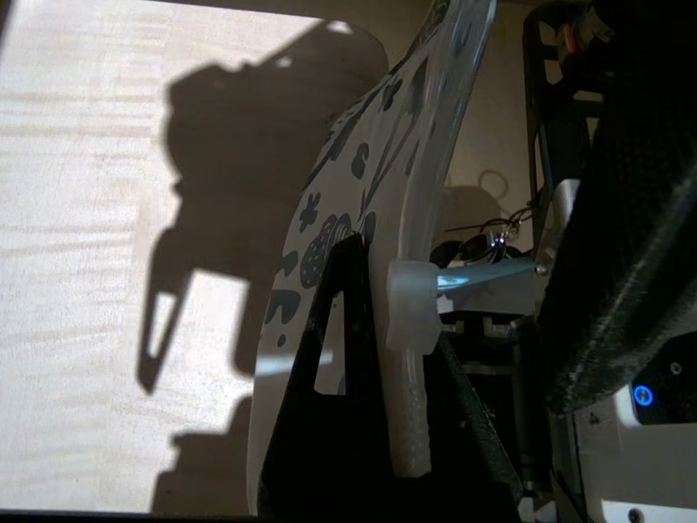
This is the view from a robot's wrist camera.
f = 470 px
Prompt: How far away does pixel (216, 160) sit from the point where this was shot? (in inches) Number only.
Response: 9.2

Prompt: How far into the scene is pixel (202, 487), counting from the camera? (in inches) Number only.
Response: 7.2

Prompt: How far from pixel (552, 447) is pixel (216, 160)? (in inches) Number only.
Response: 14.6

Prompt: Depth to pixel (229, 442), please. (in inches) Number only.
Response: 7.5

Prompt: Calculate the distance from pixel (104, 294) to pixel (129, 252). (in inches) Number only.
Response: 0.9

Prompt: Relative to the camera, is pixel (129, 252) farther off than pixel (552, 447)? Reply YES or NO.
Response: NO

